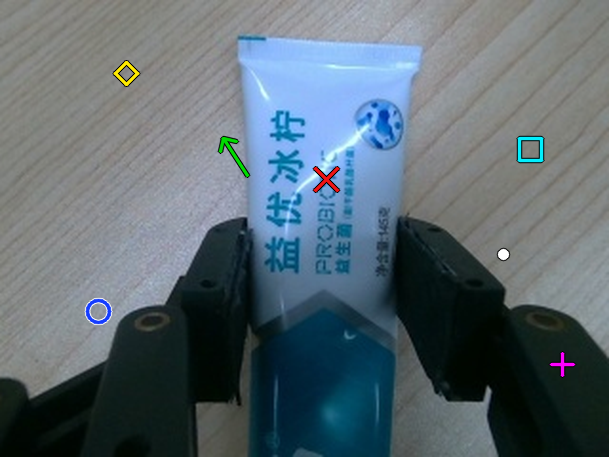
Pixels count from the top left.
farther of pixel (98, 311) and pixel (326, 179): pixel (98, 311)
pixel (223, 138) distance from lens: 111 millimetres
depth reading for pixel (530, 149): 115 millimetres
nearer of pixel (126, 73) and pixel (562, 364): pixel (562, 364)
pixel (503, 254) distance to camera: 114 millimetres
